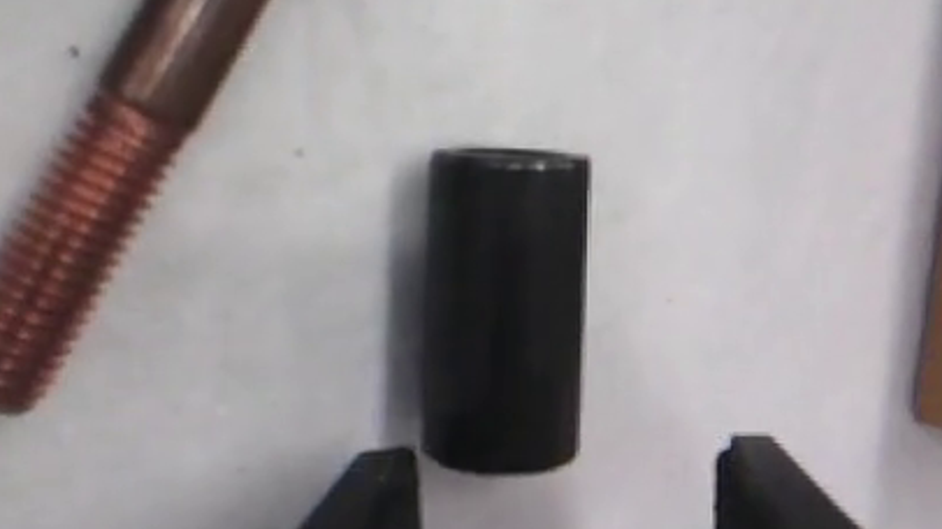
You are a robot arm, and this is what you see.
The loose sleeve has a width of 1.8 cm.
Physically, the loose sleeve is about 3.5 cm in length.
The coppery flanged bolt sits 10.3 cm from the camera.
